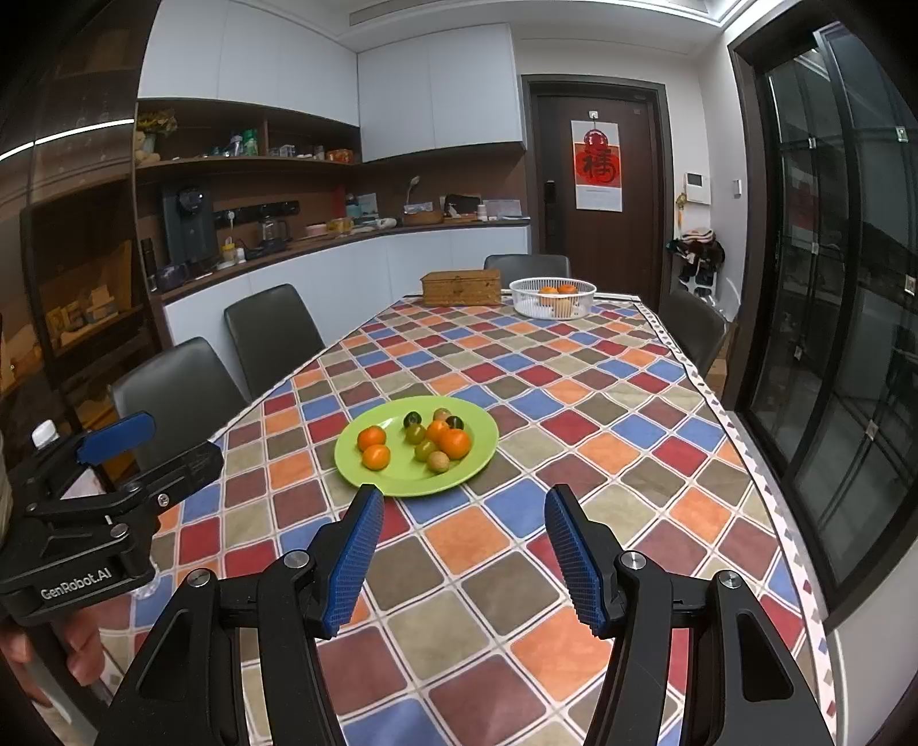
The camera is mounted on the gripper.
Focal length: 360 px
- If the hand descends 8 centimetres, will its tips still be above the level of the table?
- Yes
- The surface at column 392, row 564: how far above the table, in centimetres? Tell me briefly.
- It's 0.0 centimetres up.
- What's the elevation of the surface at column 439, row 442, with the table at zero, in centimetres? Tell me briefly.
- It's 2.8 centimetres up.
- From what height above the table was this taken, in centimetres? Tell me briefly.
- It's 29.2 centimetres up.
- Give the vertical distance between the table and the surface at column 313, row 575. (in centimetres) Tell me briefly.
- Its height is 21.8 centimetres.
